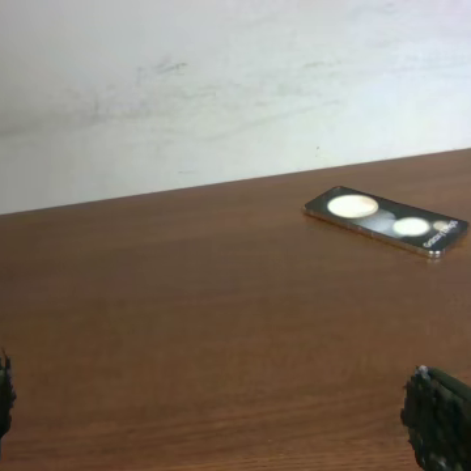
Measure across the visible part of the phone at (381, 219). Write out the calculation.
True span ~ 16.7 cm
Edges: (310, 200), (457, 241)
Span in the image = sqrt((457 - 310)**2 + (241 - 200)**2) = 153 px
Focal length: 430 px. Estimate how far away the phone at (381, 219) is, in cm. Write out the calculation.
Depth = focal length * true span / span in the image = 430 * 16.7 / 153 = 46.9 cm
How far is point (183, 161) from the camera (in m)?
0.609
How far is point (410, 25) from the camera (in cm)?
51.9
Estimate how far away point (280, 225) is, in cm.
49.5
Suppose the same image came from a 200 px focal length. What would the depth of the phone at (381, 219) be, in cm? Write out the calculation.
Depth = focal length * true span / span in the image = 200 * 16.7 / 153 = 21.8 cm
